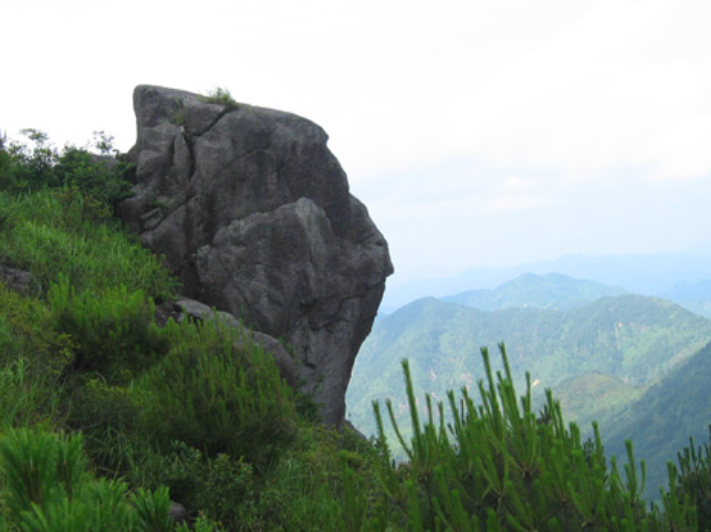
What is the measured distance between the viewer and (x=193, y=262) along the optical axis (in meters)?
13.3

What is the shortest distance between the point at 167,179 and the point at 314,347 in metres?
4.74

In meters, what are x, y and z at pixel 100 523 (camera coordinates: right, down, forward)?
(-0.63, 0.63, 1.64)

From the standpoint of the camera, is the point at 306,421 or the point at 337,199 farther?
the point at 337,199

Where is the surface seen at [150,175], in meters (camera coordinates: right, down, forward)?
(-4.36, -1.94, 14.08)

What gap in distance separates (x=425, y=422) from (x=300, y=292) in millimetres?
10146

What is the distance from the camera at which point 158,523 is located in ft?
7.11

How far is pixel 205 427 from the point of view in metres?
6.53

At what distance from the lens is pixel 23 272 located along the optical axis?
972 cm

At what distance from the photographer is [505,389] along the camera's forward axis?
353 cm

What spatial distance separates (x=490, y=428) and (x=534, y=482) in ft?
1.30

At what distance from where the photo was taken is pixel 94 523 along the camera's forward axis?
1.64 m

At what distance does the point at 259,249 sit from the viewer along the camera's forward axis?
13.4 meters

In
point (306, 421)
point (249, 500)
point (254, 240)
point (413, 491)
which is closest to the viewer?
point (413, 491)

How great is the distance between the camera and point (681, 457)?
492cm

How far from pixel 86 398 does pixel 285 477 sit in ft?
7.06

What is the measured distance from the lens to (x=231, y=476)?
5.87 metres

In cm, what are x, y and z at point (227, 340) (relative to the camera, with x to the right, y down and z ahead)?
(-143, 83, 746)

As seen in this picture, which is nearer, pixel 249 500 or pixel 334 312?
pixel 249 500

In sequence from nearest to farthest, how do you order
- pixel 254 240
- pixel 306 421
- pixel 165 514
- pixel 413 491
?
pixel 165 514, pixel 413 491, pixel 306 421, pixel 254 240

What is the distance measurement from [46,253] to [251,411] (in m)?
5.79

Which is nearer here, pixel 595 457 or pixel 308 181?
pixel 595 457

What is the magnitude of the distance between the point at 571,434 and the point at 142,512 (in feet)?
7.24
